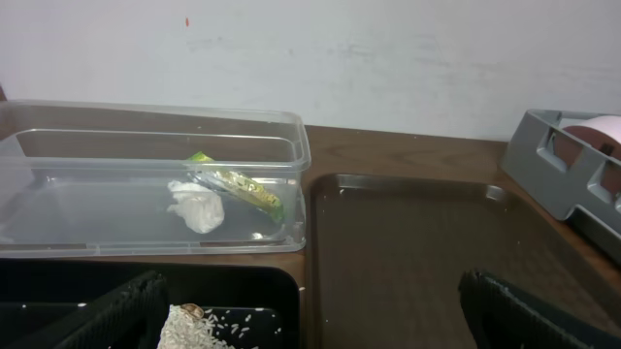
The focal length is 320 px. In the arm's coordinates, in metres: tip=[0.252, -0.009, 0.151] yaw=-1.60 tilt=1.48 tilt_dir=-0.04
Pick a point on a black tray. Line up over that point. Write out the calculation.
Black tray: pixel (406, 232)
Spot straight below the gripper: below the picture
Gap right in the picture ~ 0.129 m
Gap up in the picture ~ 0.218 m
Picture right, in the arm's axes = (cos(yaw), sin(yaw)) = (cos(-1.60), sin(-1.60)) = (-0.029, -1.000)
Picture up, in the arm's axes = (-sin(yaw), cos(yaw)) = (1.000, -0.029)
Move = gap right * picture right + gap up * picture up = 0.129 * (-0.029, -1.000) + 0.218 * (1.000, -0.029) = (0.214, -0.135) m
Goal = tip + move = (0.252, -0.009) + (0.214, -0.135) = (0.466, -0.144) m
Distance to move = sqrt(0.214**2 + (-0.135)**2) = 0.253 m
Lined up to begin with (within 0.02 m)? 0.253 >= 0.02, so no
